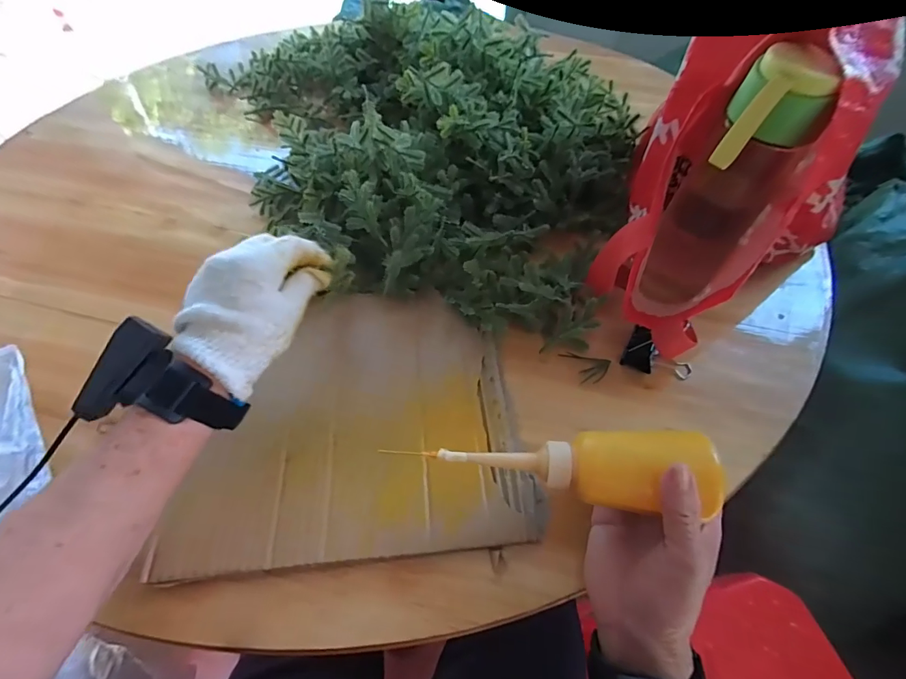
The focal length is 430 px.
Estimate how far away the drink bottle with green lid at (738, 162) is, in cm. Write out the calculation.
Edge pixels: (822, 49), (664, 315)
Real size ≈ 26.6 cm
Apparent size = sqrt((822 - 664)^2 + (315 - 49)^2) = 309 px
Depth = focal length * real size / apparent size = 430 * 26.6 / 309 = 37.0 cm
